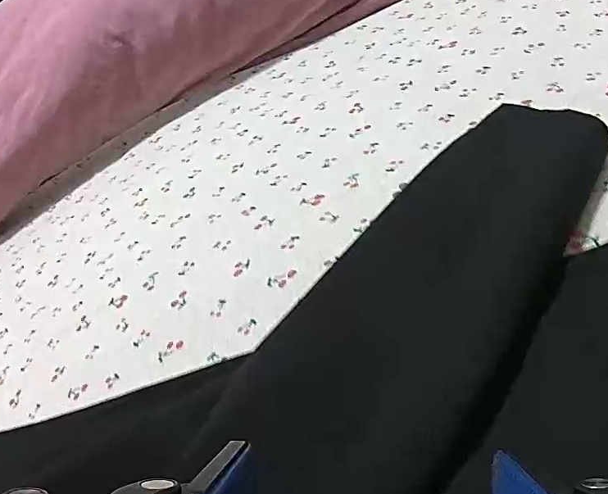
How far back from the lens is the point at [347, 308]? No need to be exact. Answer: 0.25 metres
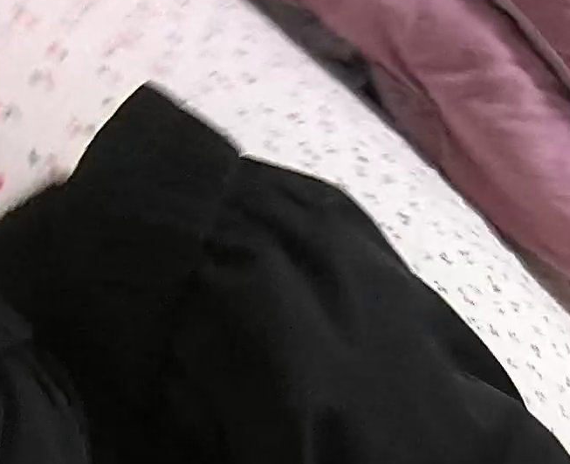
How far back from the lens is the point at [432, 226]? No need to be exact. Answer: 0.51 metres
